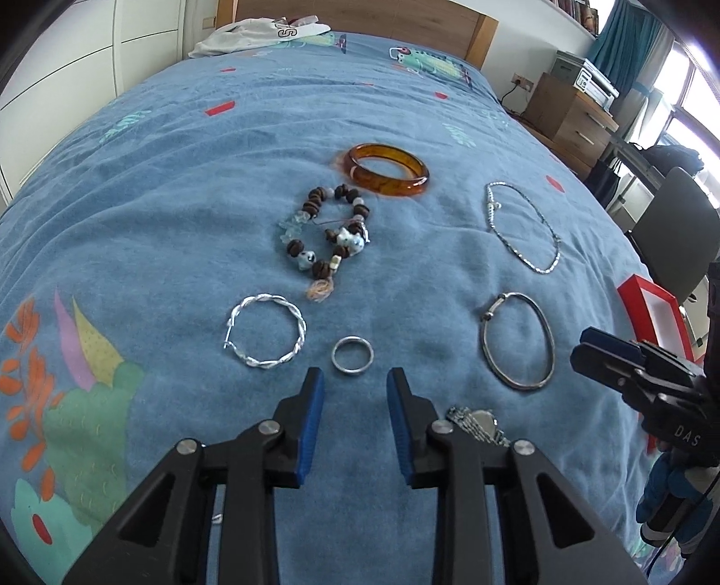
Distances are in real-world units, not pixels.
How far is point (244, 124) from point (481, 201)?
0.26 meters

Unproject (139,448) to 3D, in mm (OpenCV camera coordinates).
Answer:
(-103, 69, 87)

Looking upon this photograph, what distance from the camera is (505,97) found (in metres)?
1.25

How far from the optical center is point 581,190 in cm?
43.2

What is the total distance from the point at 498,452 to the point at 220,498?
0.370ft

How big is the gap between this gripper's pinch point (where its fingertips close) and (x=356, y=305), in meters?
0.04

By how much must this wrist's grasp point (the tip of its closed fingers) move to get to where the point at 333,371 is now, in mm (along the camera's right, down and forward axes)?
(-11, -2, 0)

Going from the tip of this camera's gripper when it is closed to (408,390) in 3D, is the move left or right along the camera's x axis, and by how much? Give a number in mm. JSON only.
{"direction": "right", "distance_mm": 20}

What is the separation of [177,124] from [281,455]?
1.159 ft

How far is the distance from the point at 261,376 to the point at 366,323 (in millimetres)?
61

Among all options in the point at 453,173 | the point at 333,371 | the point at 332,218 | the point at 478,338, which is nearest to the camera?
the point at 333,371

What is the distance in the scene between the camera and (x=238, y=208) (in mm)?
163

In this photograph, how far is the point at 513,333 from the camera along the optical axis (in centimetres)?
15.9

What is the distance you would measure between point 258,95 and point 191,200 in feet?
0.89

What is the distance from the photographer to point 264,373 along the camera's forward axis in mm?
122

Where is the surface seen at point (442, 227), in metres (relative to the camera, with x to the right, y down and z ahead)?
(0.065, -0.057, 0.196)

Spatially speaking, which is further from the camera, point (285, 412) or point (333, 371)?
point (333, 371)

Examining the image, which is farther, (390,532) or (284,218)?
(284,218)

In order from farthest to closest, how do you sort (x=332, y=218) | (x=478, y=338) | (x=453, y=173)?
(x=453, y=173), (x=332, y=218), (x=478, y=338)

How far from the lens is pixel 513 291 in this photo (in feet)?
0.58

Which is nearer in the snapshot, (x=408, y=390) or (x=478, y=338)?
(x=408, y=390)

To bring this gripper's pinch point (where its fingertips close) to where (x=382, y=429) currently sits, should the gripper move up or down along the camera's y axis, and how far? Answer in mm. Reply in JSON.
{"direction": "down", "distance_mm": 25}

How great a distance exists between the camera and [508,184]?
284 mm

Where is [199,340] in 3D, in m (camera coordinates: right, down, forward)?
(-0.079, 0.019, 0.121)

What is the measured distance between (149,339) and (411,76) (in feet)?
3.08

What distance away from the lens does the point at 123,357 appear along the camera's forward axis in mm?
105

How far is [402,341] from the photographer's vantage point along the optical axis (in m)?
0.14
